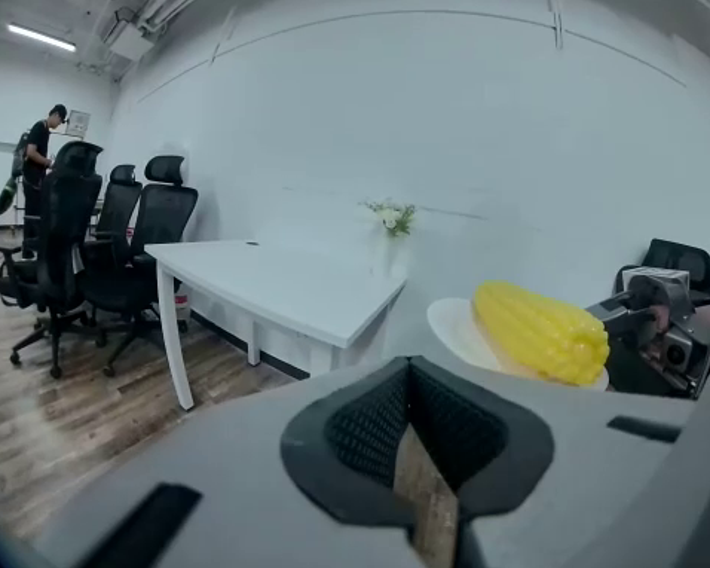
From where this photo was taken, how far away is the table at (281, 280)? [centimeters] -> 73.9 cm
